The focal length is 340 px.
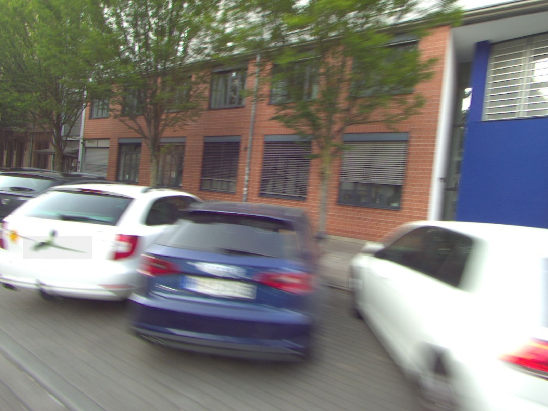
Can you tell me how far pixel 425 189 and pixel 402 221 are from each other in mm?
1223

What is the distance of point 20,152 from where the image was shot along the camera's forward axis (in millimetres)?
28625

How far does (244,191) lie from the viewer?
14.9m

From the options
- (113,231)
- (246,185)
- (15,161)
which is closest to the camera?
(113,231)

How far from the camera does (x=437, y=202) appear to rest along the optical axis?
38.2 feet

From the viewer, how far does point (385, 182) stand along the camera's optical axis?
11.4 m

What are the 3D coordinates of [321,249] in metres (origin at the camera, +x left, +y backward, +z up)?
(-0.59, -4.18, -0.53)

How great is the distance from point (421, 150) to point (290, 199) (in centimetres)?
513

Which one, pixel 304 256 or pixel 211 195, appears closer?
pixel 304 256

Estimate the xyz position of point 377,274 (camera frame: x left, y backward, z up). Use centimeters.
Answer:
(-114, -362, -72)

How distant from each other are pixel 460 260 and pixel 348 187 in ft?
40.7

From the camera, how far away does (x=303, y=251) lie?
302 cm

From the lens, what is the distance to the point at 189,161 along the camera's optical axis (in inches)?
671

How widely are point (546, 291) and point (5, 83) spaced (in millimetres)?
21850

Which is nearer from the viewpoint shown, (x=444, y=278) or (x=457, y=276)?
(x=457, y=276)

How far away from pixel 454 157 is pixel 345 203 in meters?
6.06

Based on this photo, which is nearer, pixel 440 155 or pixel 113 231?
pixel 113 231

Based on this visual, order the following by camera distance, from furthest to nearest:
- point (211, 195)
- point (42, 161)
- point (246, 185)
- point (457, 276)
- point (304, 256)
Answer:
point (42, 161)
point (211, 195)
point (246, 185)
point (304, 256)
point (457, 276)

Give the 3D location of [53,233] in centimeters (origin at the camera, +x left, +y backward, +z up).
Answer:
(229, -362, -29)

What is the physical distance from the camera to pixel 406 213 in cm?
1093

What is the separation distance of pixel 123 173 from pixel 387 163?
51.3ft

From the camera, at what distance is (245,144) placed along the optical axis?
14974mm

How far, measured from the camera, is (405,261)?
3167mm
